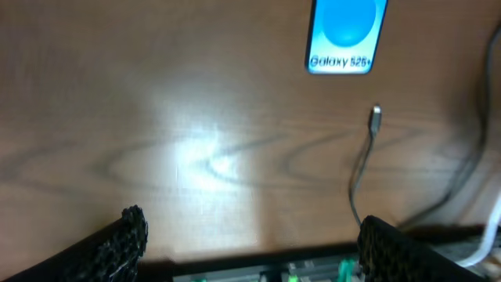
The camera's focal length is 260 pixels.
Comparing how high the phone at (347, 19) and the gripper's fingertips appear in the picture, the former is higher.
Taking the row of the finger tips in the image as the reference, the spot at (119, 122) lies above it.
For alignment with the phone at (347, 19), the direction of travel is right.
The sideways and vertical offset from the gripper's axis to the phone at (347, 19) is 93 mm to the right and 70 mm up.
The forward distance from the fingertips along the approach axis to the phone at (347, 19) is 205 mm.
